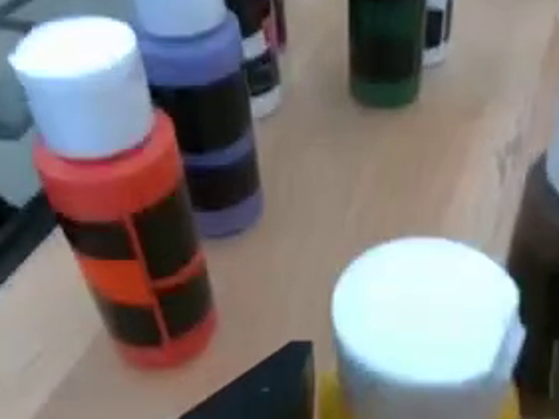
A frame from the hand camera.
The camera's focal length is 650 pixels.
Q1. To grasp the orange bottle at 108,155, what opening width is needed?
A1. about 3.0 cm

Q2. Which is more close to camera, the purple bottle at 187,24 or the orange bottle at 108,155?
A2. the orange bottle

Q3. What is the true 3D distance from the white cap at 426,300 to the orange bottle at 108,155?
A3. about 9.2 cm

